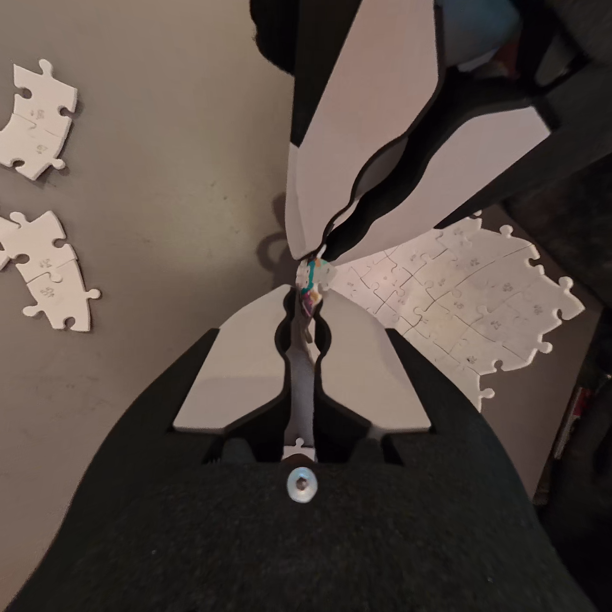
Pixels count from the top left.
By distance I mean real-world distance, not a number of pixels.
Going straight from pixel (x=198, y=327) to pixel (x=139, y=17) covers 20.0 centimeters.
Going straight from pixel (x=74, y=452) to pixel (x=242, y=274) covers 13.9 centimeters.
Going straight from pixel (x=3, y=283) to pixel (x=246, y=106) covers 18.1 centimeters.
Relative to the camera, pixel (x=242, y=274) sits at a depth of 17.6 centimeters.
The distance between the camera and pixel (x=74, y=452) comes out to 14.5 centimeters.
